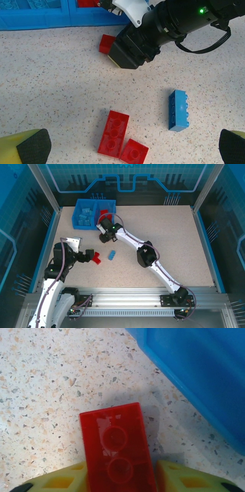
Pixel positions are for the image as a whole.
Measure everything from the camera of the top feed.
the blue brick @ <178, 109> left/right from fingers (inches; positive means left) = -2.8
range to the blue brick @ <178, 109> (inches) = 11.4
